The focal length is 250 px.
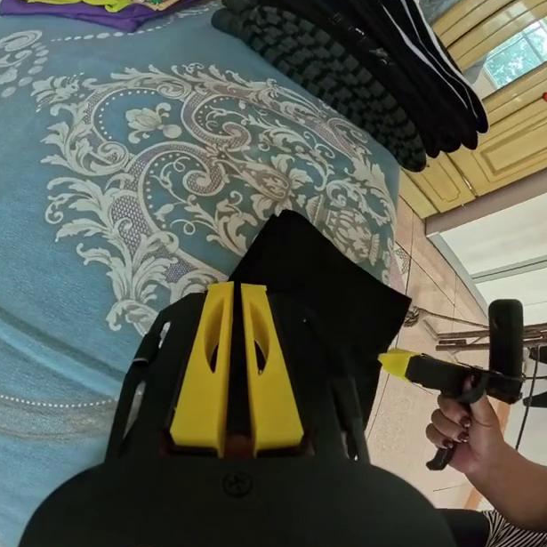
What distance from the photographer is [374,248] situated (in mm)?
258

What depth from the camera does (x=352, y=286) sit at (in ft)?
0.74

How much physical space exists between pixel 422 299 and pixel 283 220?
1249 millimetres

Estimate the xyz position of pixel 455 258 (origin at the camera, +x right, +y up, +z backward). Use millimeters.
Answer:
(1160, 118, -1365)

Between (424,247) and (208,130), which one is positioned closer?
(208,130)

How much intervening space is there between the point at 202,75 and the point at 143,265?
0.22m

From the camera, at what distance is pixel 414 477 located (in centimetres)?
100.3

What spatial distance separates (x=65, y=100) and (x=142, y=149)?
10.8 cm

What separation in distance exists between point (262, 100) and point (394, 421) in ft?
4.16

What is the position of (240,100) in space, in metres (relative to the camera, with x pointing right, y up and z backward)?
(-0.029, 0.185, -0.230)

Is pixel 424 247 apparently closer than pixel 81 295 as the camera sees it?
No

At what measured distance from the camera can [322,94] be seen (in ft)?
0.96

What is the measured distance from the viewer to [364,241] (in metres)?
0.25

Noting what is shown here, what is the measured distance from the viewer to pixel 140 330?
0.14 m

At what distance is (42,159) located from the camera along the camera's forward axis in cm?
13.2

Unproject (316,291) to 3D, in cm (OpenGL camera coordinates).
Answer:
(3.6, -1.4, -20.6)

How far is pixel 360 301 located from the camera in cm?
22.9

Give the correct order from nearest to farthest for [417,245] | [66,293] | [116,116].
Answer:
[66,293]
[116,116]
[417,245]

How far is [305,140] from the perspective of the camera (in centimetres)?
25.5

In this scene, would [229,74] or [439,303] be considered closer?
[229,74]

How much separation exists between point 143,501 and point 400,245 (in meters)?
1.32

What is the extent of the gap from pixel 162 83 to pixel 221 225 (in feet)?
0.56

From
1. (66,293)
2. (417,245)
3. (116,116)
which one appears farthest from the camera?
(417,245)
